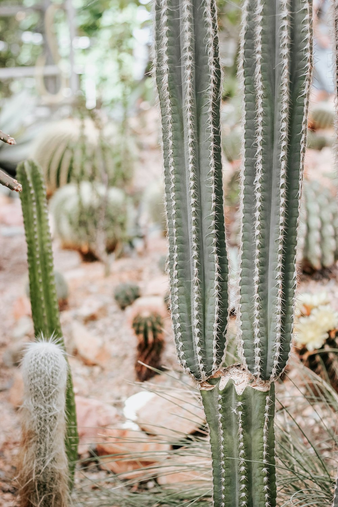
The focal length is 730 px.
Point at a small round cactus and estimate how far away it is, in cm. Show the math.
Pixel: (89, 216)
Opposite edges: (50, 209), (126, 224)
Size in pixels = sqrt((126 - 50)^2 + (224 - 209)^2) = 77 px
Actual size: about 24.8 cm
Depth = focal length * actual size / size in pixels = 730 * 24.8 / 77 = 235.1 cm
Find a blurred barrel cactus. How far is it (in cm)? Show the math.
Pixel: (79, 154)
Opposite edges: (33, 146), (131, 165)
Size in pixels = sqrt((131 - 33)^2 + (165 - 146)^2) = 100 px
Actual size: about 36.5 cm
Depth = focal length * actual size / size in pixels = 730 * 36.5 / 100 = 266.4 cm
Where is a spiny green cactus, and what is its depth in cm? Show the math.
Pixel: (45, 279)
Opposite edges: (25, 163), (73, 477)
Size in pixels = sqrt((73 - 25)^2 + (477 - 163)^2) = 318 px
Actual size: about 54.0 cm
Depth = focal length * actual size / size in pixels = 730 * 54.0 / 318 = 124.0 cm
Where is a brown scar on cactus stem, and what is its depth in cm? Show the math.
Pixel: (237, 379)
Opposite edges: (200, 382), (270, 381)
Size in pixels = sqrt((270 - 200)^2 + (382 - 381)^2) = 70 px
Actual size: about 10.1 cm
Depth = focal length * actual size / size in pixels = 730 * 10.1 / 70 = 105.3 cm
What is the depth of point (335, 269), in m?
1.891
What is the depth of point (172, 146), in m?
1.030
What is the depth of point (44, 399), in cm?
114.2
